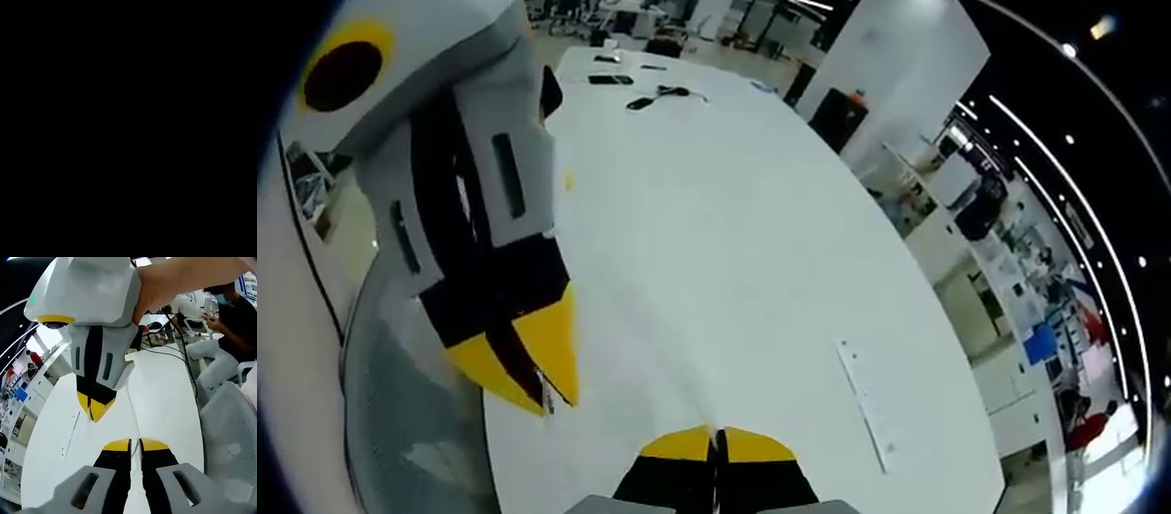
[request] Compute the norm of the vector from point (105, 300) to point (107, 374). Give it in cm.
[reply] roughly 7.3 cm
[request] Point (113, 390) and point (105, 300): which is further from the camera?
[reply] point (113, 390)
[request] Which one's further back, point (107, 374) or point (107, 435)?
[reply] point (107, 435)
